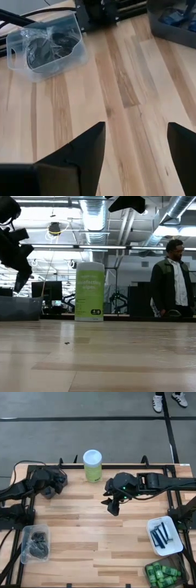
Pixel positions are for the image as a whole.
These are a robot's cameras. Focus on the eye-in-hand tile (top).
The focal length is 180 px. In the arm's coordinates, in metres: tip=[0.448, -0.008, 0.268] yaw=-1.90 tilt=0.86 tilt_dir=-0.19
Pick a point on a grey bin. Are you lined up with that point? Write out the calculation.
Grey bin: at (193, 33)
Going straight down, the gripper lands at: (148, 172)
Gap right in the picture ~ 0.133 m
Gap up in the picture ~ 0.309 m
Picture right, in the arm's axes = (cos(yaw), sin(yaw)) = (cos(-1.90), sin(-1.90)) = (-0.323, -0.946)
Picture up, in the arm's axes = (-sin(yaw), cos(yaw)) = (0.946, -0.323)
Move = gap right * picture right + gap up * picture up = 0.133 * (-0.323, -0.946) + 0.309 * (0.946, -0.323) = (0.249, -0.226) m
New position = tip + move = (0.448, -0.008) + (0.249, -0.226) = (0.697, -0.234) m
Length of the move = sqrt(0.249**2 + (-0.226)**2) = 0.336 m
Lined up (within 0.02 m)? 0.336 >= 0.02, so no
